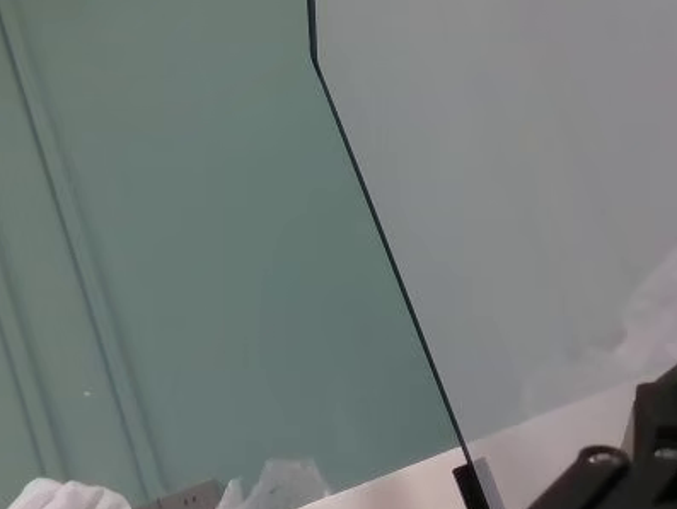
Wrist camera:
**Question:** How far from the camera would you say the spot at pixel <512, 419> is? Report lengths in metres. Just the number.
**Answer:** 0.646

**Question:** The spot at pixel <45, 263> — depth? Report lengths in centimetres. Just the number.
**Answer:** 166.5

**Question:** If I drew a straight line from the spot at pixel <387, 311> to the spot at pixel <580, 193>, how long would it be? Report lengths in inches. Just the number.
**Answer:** 50.8

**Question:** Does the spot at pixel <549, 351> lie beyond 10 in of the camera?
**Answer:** Yep

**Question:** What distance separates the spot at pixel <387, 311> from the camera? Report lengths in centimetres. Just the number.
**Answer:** 166.9

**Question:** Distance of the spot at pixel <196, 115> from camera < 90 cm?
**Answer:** Nope

